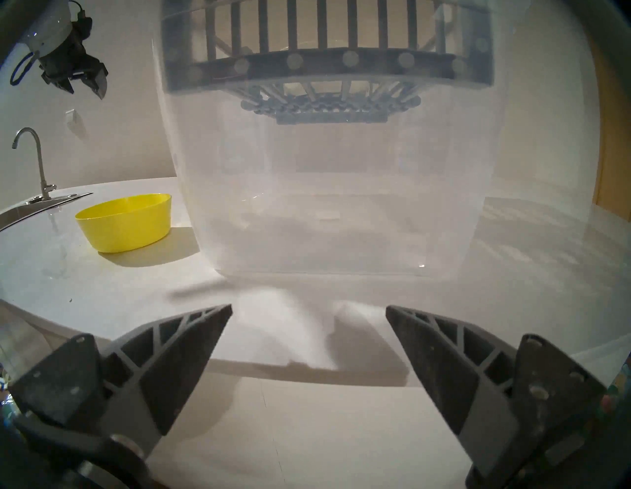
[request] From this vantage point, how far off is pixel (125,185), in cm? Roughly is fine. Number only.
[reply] 80
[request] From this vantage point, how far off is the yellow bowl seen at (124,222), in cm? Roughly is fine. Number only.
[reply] 23
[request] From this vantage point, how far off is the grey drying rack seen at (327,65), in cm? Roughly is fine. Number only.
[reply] 13
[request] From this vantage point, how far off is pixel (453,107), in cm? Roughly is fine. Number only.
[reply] 13
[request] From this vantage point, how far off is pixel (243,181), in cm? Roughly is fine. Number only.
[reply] 17
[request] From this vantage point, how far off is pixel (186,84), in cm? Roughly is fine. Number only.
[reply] 14
